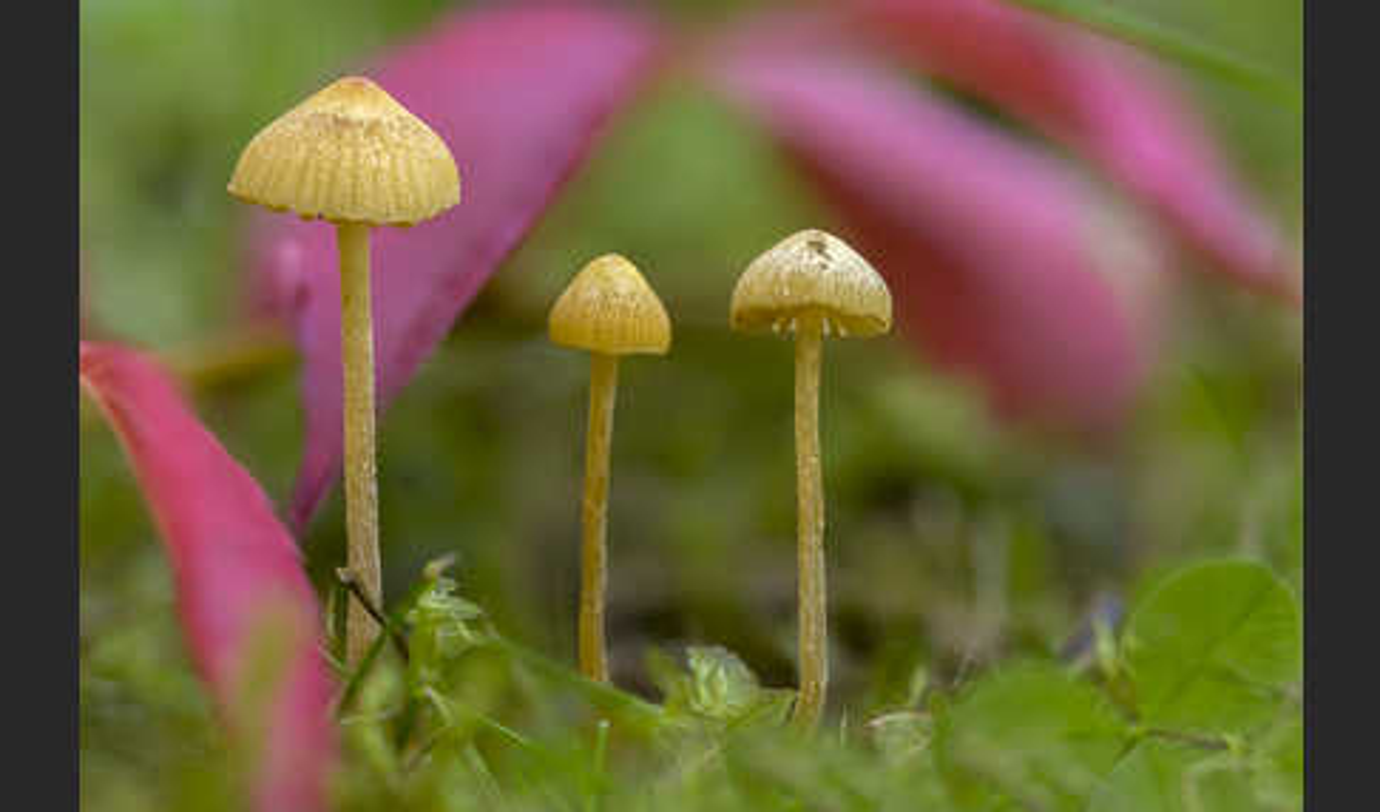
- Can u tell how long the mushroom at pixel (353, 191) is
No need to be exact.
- 3 centimetres
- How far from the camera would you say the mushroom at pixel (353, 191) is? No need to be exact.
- 13 centimetres
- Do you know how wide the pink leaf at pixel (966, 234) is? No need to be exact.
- 2 centimetres
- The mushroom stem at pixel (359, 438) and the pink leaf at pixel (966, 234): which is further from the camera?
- the pink leaf
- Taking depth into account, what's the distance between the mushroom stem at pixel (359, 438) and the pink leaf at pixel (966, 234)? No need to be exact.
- 10 centimetres
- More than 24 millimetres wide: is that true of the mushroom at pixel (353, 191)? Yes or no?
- no
